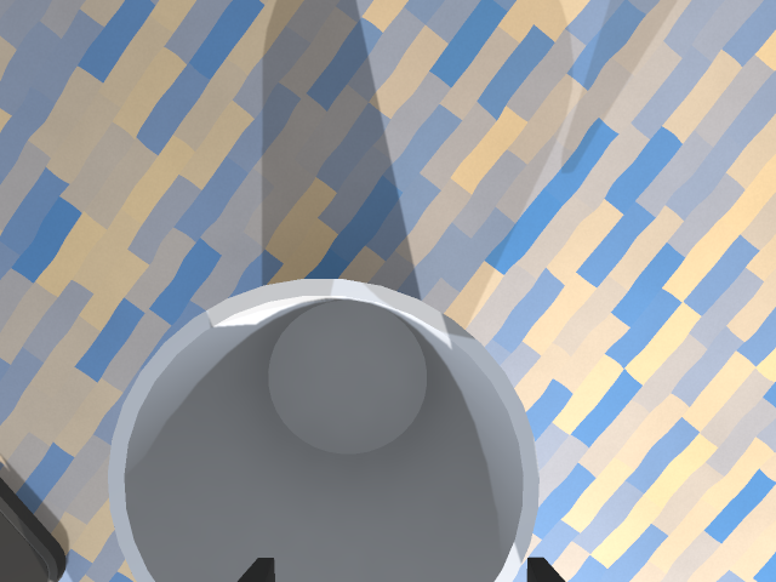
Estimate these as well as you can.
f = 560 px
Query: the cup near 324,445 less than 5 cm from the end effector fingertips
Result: No.
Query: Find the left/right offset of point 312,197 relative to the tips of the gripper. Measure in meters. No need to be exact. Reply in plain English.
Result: The left-right offset of point 312,197 with respect to the end effector is 0.03 m to the left.
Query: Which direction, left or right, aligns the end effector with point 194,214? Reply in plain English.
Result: Relative to my fingers, point 194,214 is on my left.
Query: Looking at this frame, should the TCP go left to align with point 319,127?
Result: Yes.
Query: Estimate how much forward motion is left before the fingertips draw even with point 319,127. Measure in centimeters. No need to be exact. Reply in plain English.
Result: Depth-wise, along the approach, point 319,127 lies in front of the fingers by 7 cm.
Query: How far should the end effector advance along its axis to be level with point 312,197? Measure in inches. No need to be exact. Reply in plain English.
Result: The forward distance from the fingertips along the tool axis to point 312,197 is 3 in.
